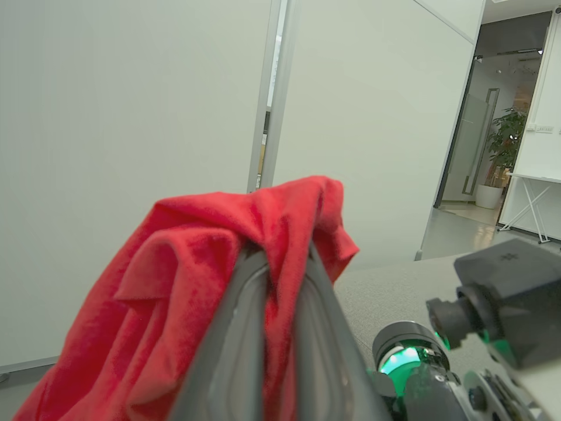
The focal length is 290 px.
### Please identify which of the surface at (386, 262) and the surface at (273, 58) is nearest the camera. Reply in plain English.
The surface at (273, 58), it seems.

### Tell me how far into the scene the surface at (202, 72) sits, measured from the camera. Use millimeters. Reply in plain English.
672mm, roughly.

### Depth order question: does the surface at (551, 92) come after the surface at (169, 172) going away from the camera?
Yes

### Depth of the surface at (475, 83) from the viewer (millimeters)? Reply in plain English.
Looks like 3952mm.

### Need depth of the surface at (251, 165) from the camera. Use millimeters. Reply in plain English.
The camera is 819mm from the surface at (251, 165).

